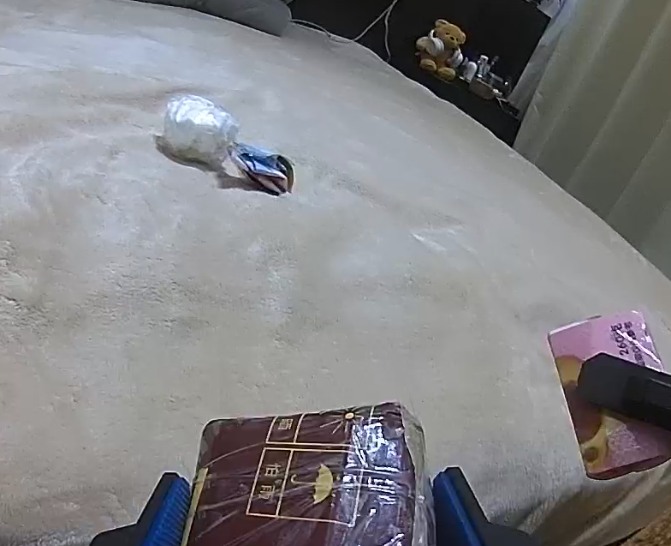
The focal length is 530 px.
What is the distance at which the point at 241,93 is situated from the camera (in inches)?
23.12

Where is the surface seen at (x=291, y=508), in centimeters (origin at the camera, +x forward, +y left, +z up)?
(9.4, 0.8, -4.5)

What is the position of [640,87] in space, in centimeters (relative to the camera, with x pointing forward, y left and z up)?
(166.8, -113.5, 73.8)

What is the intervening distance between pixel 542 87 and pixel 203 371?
225.9cm

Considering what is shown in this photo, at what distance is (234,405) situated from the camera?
22.7cm

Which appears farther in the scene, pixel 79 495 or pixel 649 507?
pixel 649 507

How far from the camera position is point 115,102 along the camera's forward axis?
42.6cm

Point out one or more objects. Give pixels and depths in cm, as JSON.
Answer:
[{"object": "crumpled white plastic ball", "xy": [198, 127], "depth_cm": 38.1}, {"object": "crumpled blue wrapper", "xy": [262, 172], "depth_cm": 37.7}, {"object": "teddy bear", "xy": [443, 44], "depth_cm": 211.8}, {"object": "maroon packet", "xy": [309, 528], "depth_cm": 9.0}]

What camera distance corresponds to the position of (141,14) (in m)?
1.034

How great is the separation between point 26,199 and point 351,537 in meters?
0.249

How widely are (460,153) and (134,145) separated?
581 millimetres

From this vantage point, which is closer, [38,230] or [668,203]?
[38,230]

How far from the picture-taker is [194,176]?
14.33 inches

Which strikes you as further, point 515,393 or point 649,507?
point 649,507

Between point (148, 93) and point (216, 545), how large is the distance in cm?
45.9

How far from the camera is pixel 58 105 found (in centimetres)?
37.6

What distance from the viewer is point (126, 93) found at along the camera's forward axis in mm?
440

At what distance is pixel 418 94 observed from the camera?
132.7 centimetres
